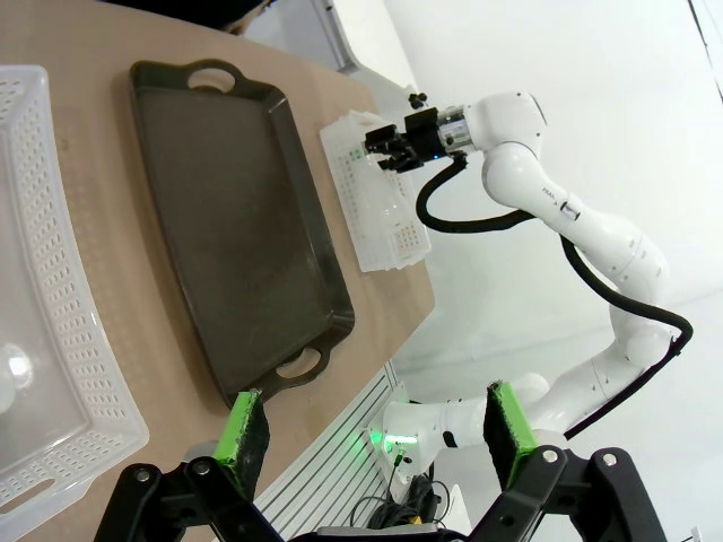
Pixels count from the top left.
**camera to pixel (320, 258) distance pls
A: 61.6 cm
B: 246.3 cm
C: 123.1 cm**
A: 61.6 cm

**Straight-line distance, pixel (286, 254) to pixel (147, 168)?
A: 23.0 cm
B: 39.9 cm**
A: 23.0 cm

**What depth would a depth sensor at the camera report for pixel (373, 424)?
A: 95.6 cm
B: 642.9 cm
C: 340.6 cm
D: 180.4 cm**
A: 95.6 cm

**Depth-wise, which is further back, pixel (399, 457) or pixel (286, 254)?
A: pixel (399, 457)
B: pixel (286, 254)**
A: pixel (399, 457)

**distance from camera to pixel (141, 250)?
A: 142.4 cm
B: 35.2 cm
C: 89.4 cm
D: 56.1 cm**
B: 35.2 cm

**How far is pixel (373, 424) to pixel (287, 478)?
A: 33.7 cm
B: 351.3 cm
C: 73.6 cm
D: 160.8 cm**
A: 33.7 cm

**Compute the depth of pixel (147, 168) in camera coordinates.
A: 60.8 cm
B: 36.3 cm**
B: 36.3 cm

